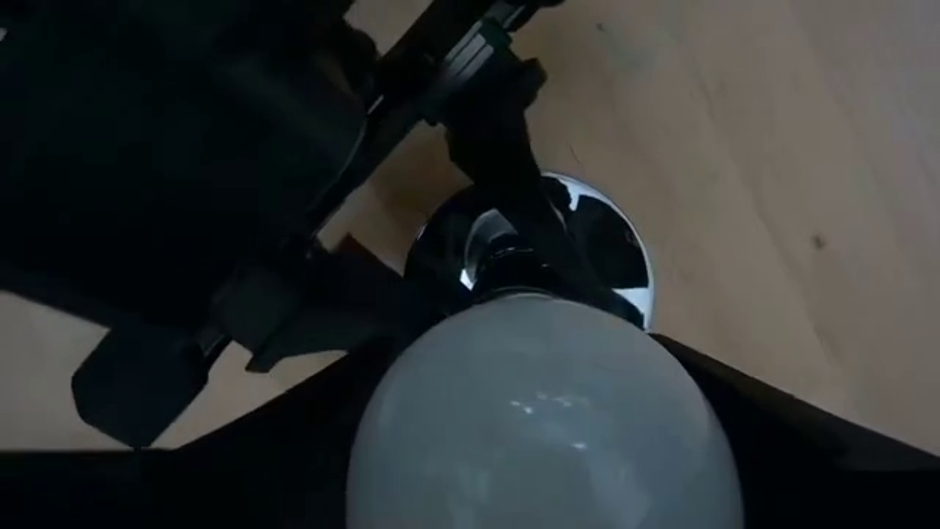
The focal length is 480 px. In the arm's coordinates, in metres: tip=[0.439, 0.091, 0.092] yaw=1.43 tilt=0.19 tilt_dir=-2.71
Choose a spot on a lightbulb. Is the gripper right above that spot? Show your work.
Lightbulb: pixel (544, 404)
Going straight down, the gripper lands at: (519, 348)
Gap right in the image: about 0.004 m
Gap up in the image: about 0.010 m (measured parallel to the ground, though from here the point appears below the landing spot)
Image right, in the arm's axes = (cos(yaw), sin(yaw)) = (cos(1.43), sin(1.43)) = (0.140, 0.990)
Image up, in the arm's axes = (-sin(yaw), cos(yaw)) = (-0.990, 0.140)
Move = gap right * image right + gap up * image up = 0.004 * (0.140, 0.990) + 0.010 * (-0.990, 0.140) = (-0.009, 0.005) m
Goal = tip + move = (0.439, 0.091) + (-0.009, 0.005) = (0.430, 0.096) m
Distance to move = sqrt((-0.009)^2 + 0.005^2) = 0.010 m
Lined up (within 0.02 m)? 0.010 < 0.02, so yes
